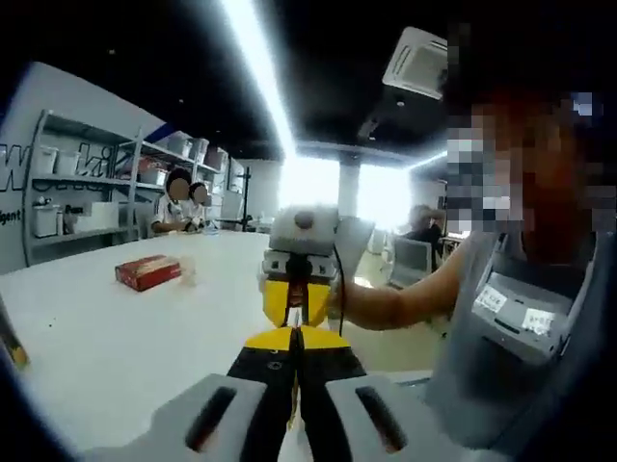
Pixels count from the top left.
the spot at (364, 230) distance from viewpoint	1151 mm
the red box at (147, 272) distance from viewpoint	489 mm
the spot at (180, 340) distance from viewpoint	320 mm
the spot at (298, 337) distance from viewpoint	98 mm
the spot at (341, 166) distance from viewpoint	4627 mm
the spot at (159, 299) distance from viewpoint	450 mm
